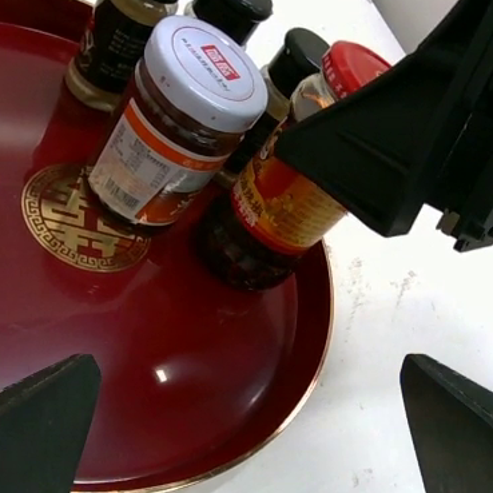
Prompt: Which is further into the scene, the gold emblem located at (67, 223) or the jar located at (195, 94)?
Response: The gold emblem

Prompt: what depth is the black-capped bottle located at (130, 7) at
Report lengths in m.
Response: 0.267 metres

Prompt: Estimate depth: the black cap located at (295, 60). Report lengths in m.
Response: 0.280 metres

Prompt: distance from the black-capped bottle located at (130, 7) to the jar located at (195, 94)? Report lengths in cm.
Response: 8.7 centimetres

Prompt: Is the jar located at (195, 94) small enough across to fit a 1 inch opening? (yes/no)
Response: No

